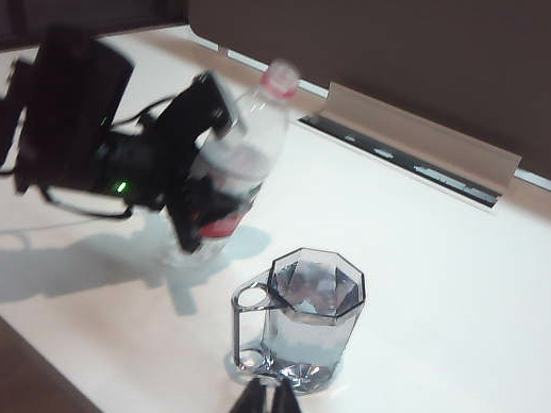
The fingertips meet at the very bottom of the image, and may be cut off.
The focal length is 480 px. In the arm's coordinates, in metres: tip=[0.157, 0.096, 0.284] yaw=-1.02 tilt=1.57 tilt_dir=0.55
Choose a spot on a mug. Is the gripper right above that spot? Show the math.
Mug: at (305, 318)
Going straight down, the gripper lands: below the picture
Offset right in the picture ≈ 0.031 m
Offset up in the picture ≈ 0.205 m
Picture right, in the arm's axes = (cos(yaw), sin(yaw)) = (cos(-1.02), sin(-1.02)) = (0.523, -0.852)
Picture up, in the arm's axes = (-sin(yaw), cos(yaw)) = (0.852, 0.523)
Move = offset right × picture right + offset up × picture up = 0.031 × (0.523, -0.852) + 0.205 × (0.852, 0.523) = (0.191, 0.081) m
Goal = tip + move = (0.157, 0.096) + (0.191, 0.081) = (0.348, 0.177) m
Distance to move = √(0.191² + 0.081²) = 0.207 m
Lined up (within 0.02 m)? 0.207 ≥ 0.02, so no
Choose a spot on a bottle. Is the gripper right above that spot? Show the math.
Bottle: at (235, 164)
Going straight down, the gripper lands: below the picture
Offset right in the picture ≈ -0.046 m
Offset up in the picture ≈ 0.313 m
Picture right, in the arm's axes = (cos(yaw), sin(yaw)) = (cos(-1.02), sin(-1.02)) = (0.523, -0.852)
Picture up, in the arm's axes = (-sin(yaw), cos(yaw)) = (0.852, 0.523)
Move = offset right × picture right + offset up × picture up = -0.046 × (0.523, -0.852) + 0.313 × (0.852, 0.523) = (0.243, 0.203) m
Goal = tip + move = (0.157, 0.096) + (0.243, 0.203) = (0.400, 0.299) m
Distance to move = √(0.243² + 0.203²) = 0.317 m
Lined up (within 0.02 m)? 0.317 ≥ 0.02, so no
